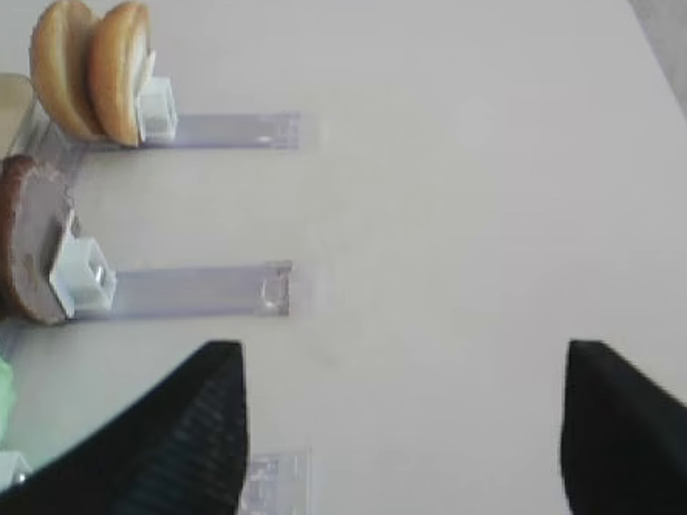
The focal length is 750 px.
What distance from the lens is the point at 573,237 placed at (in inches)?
18.98

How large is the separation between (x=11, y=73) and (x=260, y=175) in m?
0.23

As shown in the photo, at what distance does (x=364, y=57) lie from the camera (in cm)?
62.1

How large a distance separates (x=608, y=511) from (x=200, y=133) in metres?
0.49

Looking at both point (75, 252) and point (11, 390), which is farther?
point (75, 252)

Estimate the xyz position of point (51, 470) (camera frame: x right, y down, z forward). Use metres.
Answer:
(-0.030, 0.022, 0.083)

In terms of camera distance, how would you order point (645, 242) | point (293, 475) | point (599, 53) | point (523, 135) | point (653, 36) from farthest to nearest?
point (653, 36) → point (599, 53) → point (523, 135) → point (645, 242) → point (293, 475)

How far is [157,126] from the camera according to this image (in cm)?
54.2

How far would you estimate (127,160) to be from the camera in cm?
53.9

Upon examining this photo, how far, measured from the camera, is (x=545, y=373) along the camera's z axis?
0.41 meters

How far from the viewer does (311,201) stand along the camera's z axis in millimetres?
509

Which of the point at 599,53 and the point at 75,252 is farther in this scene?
the point at 599,53

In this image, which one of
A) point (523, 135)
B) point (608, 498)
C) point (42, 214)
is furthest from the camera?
point (523, 135)

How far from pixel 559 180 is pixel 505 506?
0.798 feet

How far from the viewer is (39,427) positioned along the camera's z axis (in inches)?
15.88

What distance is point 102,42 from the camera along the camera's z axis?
485mm

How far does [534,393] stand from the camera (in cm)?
40.6

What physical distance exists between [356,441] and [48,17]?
32.2 centimetres

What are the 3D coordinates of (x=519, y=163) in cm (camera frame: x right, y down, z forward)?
(12.6, -6.8, 53.1)

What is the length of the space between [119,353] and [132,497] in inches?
14.55

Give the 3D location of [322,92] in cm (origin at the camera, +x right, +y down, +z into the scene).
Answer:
(-1.6, -13.0, 59.0)

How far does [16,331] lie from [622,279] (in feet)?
1.17

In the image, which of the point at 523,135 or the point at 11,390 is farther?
the point at 523,135
